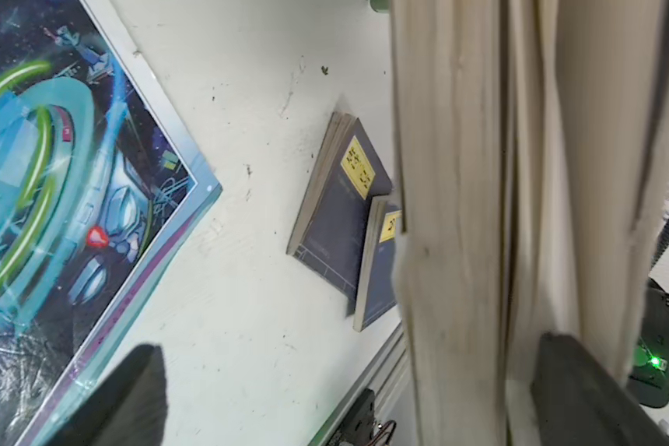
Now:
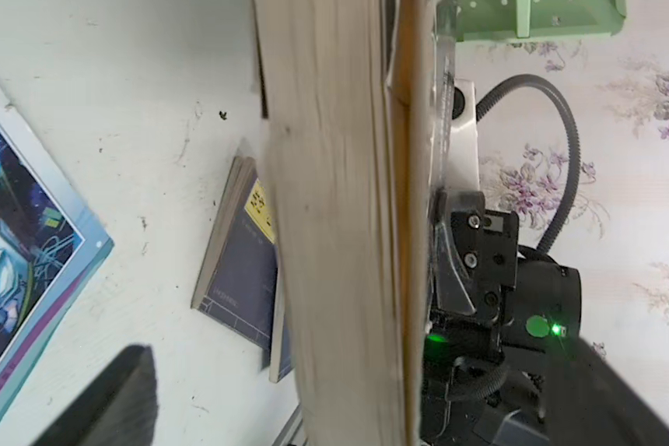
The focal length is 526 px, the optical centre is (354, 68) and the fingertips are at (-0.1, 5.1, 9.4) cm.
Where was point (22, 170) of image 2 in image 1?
[145, 113]
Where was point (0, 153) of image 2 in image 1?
[127, 97]
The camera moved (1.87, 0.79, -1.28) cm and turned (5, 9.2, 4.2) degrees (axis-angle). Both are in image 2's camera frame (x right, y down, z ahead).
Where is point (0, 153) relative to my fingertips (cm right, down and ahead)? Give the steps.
Match in image 1: (127, 97)
Lens distortion: small
With the camera's turn undone = (127, 97) rotated by (-5, -9.2, -4.2) degrees = (20, 170)
Parallax in x = 20 − 0 = 20 px
Pixels from centre = 20 − 354 = -334 px
Depth = (focal length × move right − pixels from centre × move ahead) ÷ parallax = (526 × 1.87 − (-334) × (-1.28)) ÷ 20 = (983.62 − 427.52) ÷ 20 = 556.1 ÷ 20 = 27.8 cm
Right of the camera ≈ -18.8 cm
Down from the camera ≈ 4.2 cm
Offset = (right, down, depth) − fingertips = (-18.8, 4.2, 27.8) − (-0.1, 5.1, 9.4) = (-18.7, -0.9, 18.4) cm
Between the fingers? no
